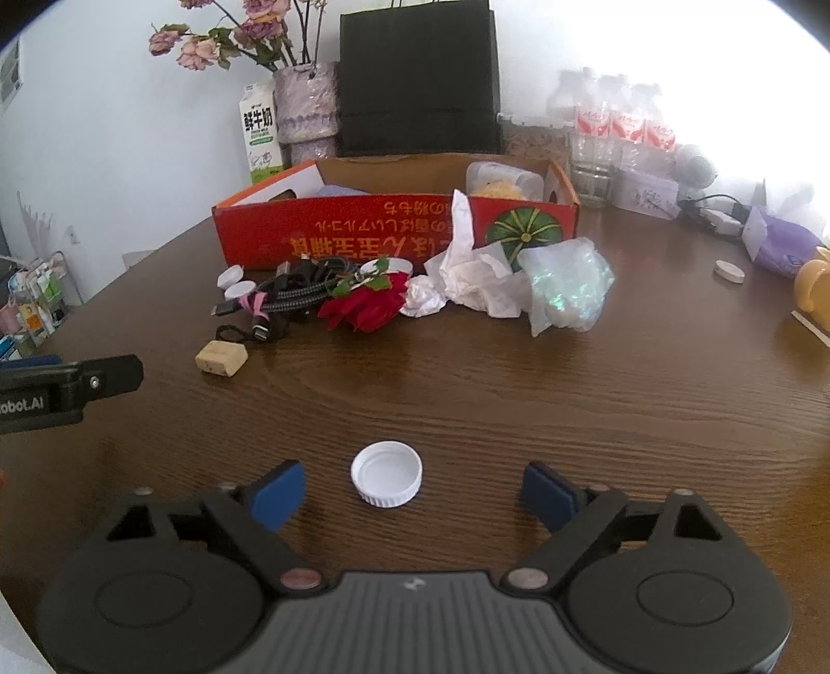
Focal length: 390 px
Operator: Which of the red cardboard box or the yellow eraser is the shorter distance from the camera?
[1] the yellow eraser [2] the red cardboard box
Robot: [1] the yellow eraser
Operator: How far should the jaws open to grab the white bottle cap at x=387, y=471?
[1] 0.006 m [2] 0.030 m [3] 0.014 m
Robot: [2] 0.030 m
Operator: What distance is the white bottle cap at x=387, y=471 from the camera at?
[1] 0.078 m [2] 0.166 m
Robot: [2] 0.166 m
